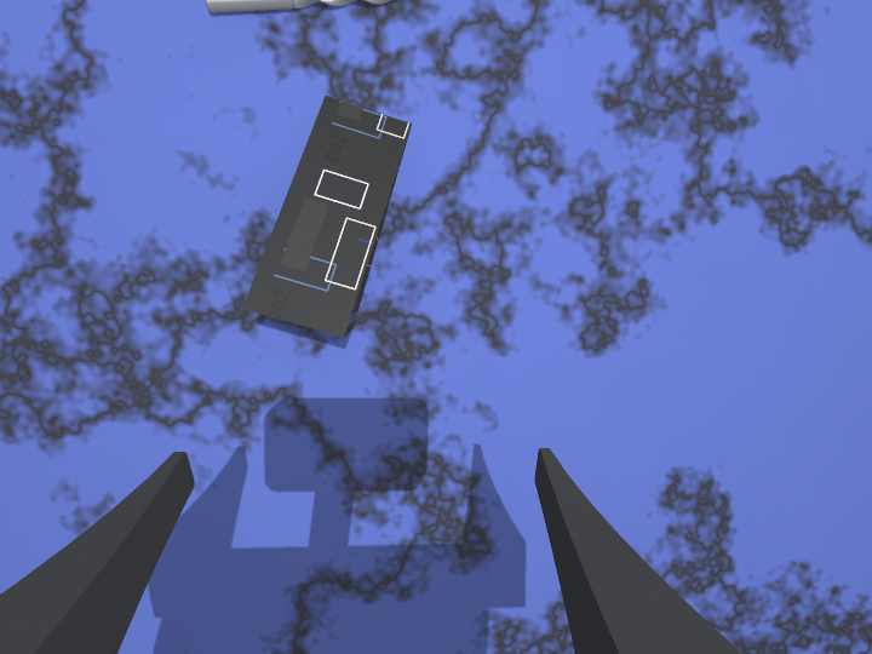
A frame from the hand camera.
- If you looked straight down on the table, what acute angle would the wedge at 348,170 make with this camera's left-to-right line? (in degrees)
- approx. 73 deg
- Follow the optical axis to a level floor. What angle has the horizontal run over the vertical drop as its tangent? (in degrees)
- approx. 7 deg
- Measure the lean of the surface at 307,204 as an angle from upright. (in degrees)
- approx. 69 deg
